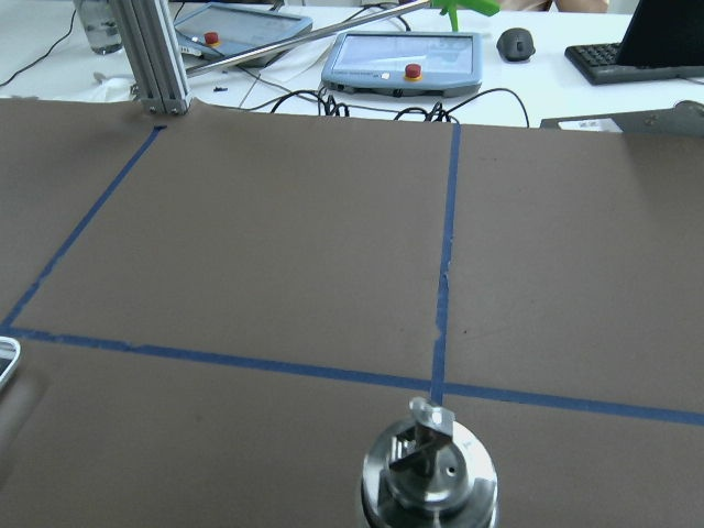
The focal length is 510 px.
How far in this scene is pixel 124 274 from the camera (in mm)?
508

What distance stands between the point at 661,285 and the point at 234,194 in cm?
45.3

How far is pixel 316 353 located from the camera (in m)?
0.434

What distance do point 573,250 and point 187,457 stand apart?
1.315 feet

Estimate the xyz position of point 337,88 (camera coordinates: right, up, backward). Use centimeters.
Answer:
(-3.0, 32.8, -95.9)

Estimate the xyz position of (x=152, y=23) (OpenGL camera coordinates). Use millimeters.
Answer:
(-246, 293, -622)

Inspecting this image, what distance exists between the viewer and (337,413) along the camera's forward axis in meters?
0.395

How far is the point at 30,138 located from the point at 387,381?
1.997 feet

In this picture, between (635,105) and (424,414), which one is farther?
(635,105)

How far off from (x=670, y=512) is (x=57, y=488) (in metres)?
0.422

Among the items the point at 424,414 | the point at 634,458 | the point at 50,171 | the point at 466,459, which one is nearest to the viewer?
the point at 424,414

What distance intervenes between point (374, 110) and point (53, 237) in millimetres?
563

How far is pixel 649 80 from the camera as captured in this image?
95.3 centimetres

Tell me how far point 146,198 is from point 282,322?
256 millimetres

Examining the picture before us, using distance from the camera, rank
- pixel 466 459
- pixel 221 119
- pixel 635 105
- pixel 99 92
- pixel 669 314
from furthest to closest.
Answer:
1. pixel 99 92
2. pixel 635 105
3. pixel 221 119
4. pixel 669 314
5. pixel 466 459

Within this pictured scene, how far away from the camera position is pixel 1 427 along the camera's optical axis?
1.294 ft

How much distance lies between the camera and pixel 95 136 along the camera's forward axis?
0.689m

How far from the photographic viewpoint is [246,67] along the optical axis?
1041 millimetres

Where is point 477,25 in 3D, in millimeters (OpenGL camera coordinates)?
(283, 537, -1153)

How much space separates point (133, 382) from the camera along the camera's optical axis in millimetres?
420

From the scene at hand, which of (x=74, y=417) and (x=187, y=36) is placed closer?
(x=74, y=417)

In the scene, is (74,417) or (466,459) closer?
(466,459)

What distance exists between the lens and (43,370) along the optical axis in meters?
0.431
